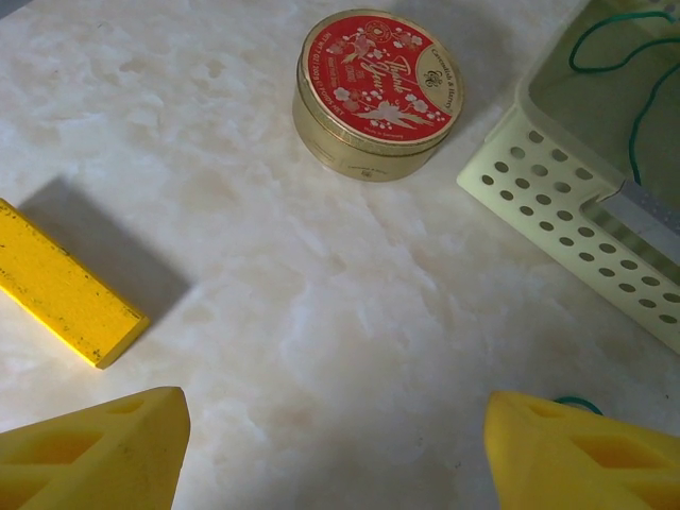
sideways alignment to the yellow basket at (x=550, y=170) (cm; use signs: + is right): +10.7
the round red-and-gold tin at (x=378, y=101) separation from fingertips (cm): 18.4
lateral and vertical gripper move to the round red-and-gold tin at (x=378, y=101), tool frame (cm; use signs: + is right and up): +2.3, +4.9
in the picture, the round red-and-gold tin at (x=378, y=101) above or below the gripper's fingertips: above
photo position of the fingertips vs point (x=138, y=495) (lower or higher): higher
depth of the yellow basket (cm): 20.6
